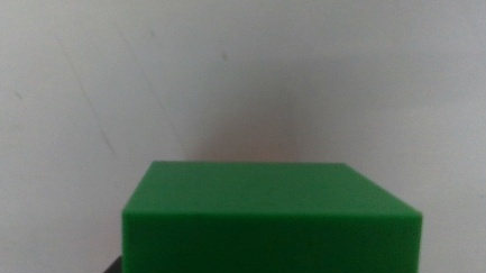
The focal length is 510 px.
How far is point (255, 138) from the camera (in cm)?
20.4
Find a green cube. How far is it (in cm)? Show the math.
Pixel: (271, 262)
Opposite edges: (122, 265), (418, 265)
Size in the image = 418 − 122 = 296 px
Physical size ≈ 5.6 cm
Depth = focal length × physical size / size in the image = 510 × 5.6 / 296 = 9.6 cm
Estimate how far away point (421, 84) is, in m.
0.206
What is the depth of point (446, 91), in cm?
20.6
